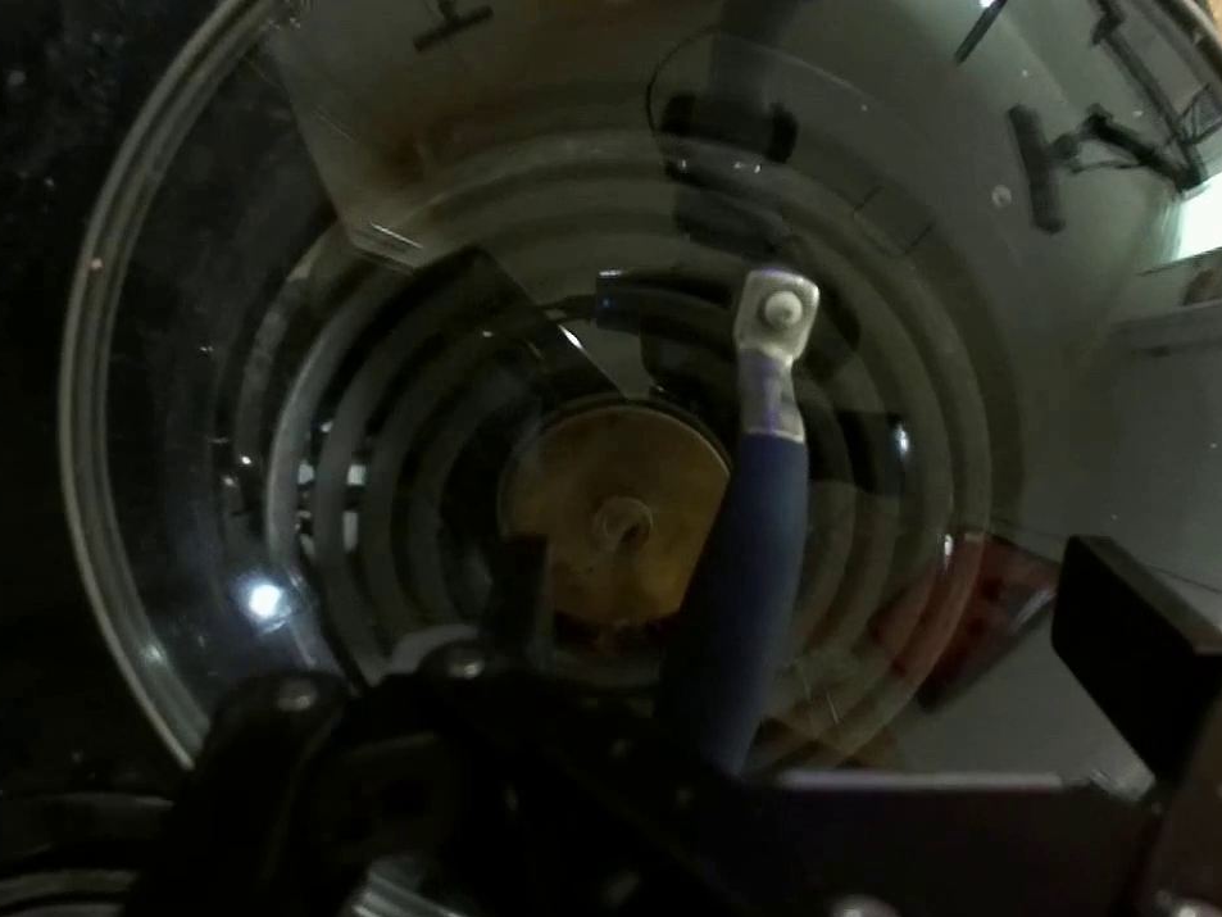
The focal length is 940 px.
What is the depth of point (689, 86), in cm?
21.3
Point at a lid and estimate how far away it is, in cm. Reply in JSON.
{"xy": [449, 200], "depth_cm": 21.4}
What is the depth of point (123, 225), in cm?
21.6
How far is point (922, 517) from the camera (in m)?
0.249
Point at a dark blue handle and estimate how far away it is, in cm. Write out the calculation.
Pixel: (728, 645)
Edge pixels: (691, 582), (792, 616)
Apparent size = √((792 − 691)² + (616 − 582)²) = 107 px
True size ≈ 1.8 cm
Depth = focal length × true size / apparent size = 940 × 1.8 / 107 = 15.8 cm
